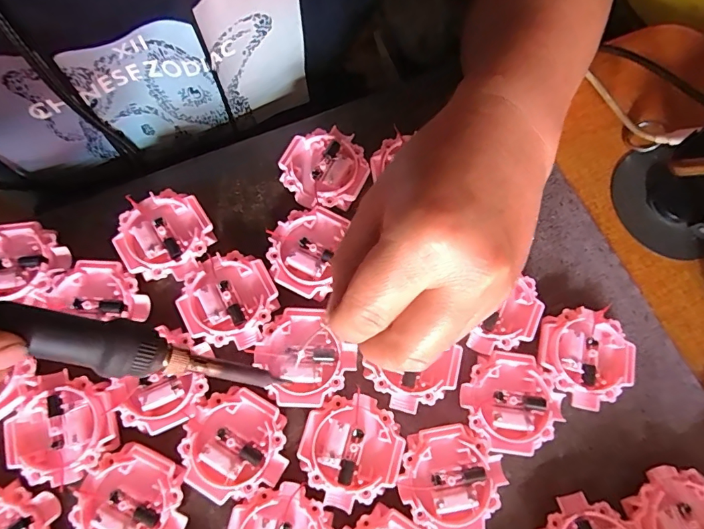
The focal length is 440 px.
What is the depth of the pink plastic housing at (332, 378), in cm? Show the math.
Edge pixels: (253, 356), (357, 356)
Actual size ~ 5.7 cm
Apparent size = 357 - 253 = 104 px
Depth = focal length * actual size / apparent size = 440 * 5.7 / 104 = 24.1 cm
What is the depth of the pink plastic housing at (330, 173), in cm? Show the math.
Edge pixels: (279, 167), (369, 167)
Actual size ~ 5.7 cm
Apparent size = 369 - 279 = 90 px
Depth = focal length * actual size / apparent size = 440 * 5.7 / 90 = 27.9 cm
